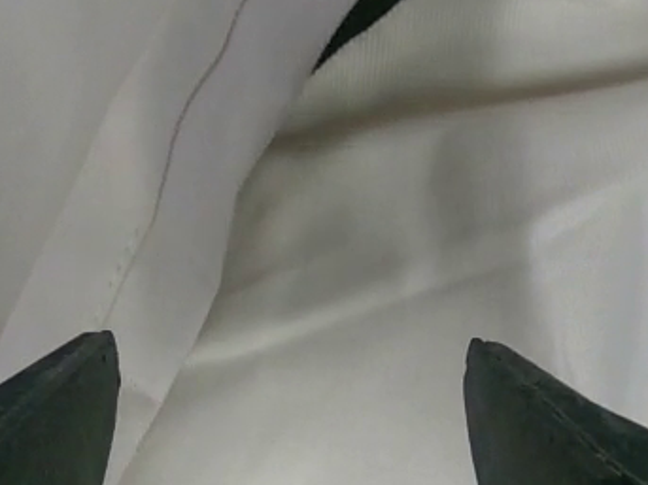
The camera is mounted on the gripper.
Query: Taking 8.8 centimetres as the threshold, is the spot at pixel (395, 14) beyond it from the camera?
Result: Yes.
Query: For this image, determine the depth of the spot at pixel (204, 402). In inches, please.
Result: Looks like 7.6 inches.
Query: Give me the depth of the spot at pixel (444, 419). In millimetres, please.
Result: I'd estimate 194 millimetres.
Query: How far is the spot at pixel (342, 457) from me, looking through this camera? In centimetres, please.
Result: Looks like 19.5 centimetres.
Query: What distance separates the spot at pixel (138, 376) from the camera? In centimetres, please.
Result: Somewhere near 18.3 centimetres.
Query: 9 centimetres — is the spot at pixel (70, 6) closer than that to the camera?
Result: No.
